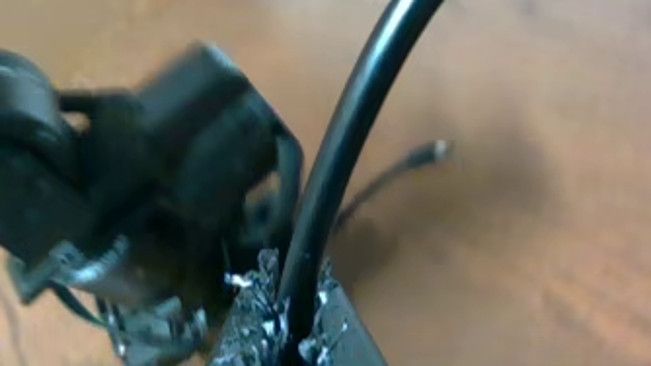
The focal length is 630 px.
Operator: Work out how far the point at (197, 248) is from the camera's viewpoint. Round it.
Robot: 0.31 metres
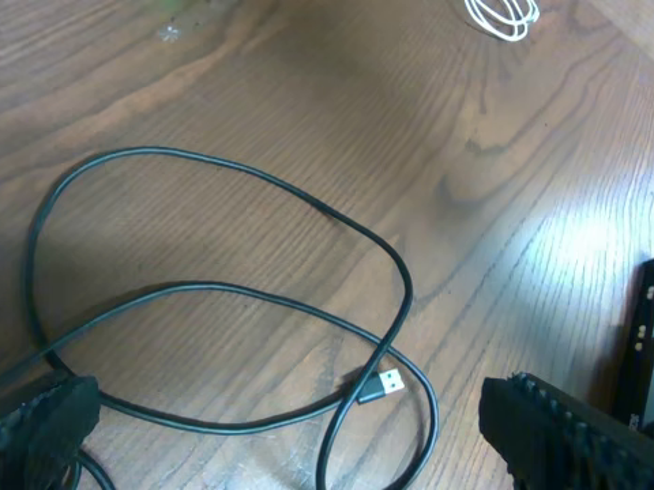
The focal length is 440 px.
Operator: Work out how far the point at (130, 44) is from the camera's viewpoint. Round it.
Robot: 0.30 metres
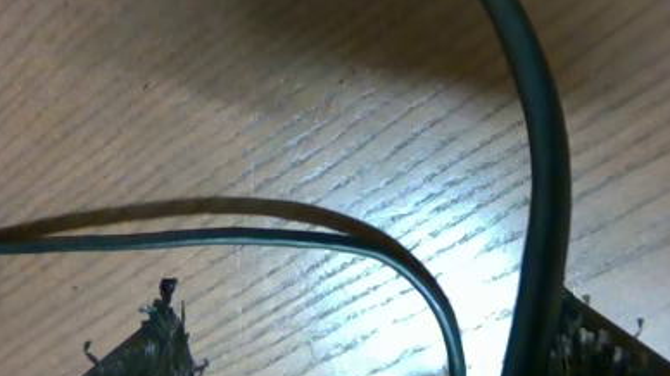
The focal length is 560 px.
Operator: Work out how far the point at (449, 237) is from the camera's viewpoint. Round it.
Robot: 0.15 metres
